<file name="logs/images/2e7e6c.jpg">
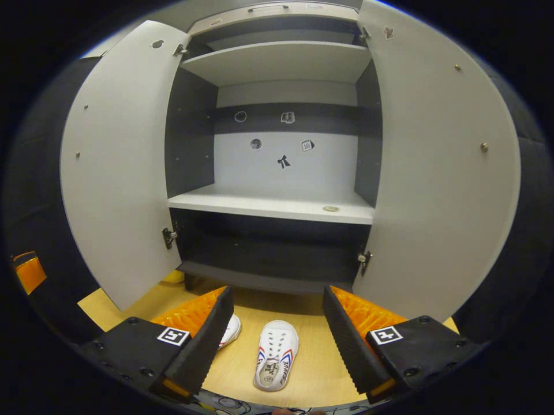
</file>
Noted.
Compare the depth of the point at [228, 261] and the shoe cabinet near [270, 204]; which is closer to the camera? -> Going with the shoe cabinet near [270, 204].
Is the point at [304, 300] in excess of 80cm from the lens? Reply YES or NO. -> NO
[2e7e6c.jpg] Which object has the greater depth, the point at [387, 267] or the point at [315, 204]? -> Probably the point at [315, 204].
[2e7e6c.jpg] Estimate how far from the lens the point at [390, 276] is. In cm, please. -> About 22.3cm from the camera.
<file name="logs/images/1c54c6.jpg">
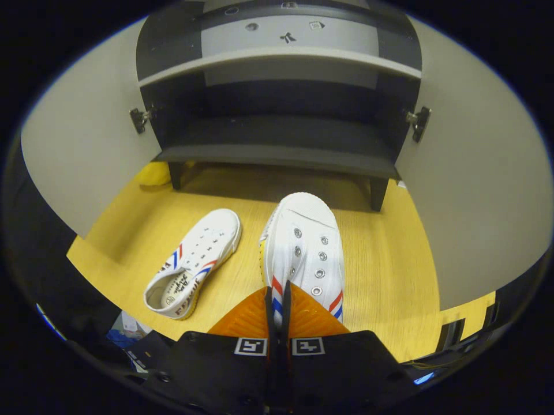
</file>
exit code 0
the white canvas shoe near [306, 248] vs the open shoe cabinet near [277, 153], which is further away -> Looks like the open shoe cabinet.
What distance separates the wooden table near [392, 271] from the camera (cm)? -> Roughly 25.3cm.
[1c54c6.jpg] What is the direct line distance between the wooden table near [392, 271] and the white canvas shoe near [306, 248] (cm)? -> I get 21.2cm.
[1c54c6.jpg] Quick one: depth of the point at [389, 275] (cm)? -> 24.9cm from the camera.
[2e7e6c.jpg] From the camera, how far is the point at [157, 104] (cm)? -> The camera is 27.2cm from the point at [157, 104].
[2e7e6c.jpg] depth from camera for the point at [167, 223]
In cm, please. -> Maybe 38.3cm.
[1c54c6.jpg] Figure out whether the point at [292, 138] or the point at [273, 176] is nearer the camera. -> It looks like the point at [292, 138] is nearer.
